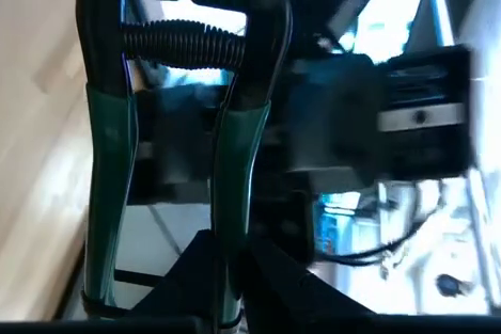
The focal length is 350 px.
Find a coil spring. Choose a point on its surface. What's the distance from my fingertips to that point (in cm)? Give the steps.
Where the fingertips would meet: pixel (235, 249), depth ≈ 10.9 cm
Coil spring: pixel (185, 44), depth ≈ 8.0 cm
Ahead = object depth − fingertip depth = 8.0 − 10.9 = -2.9 cm
Right of the fingertips ≈ -1.4 cm
Down from the fingertips ≈ -5.2 cm
Straight-line distance = √(ahead² + right² + down²) = √((-2.9)² + (-1.4)² + (-5.2)²) = 6.1 cm
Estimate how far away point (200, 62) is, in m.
0.08
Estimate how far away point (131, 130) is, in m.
0.09
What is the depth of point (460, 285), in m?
3.29
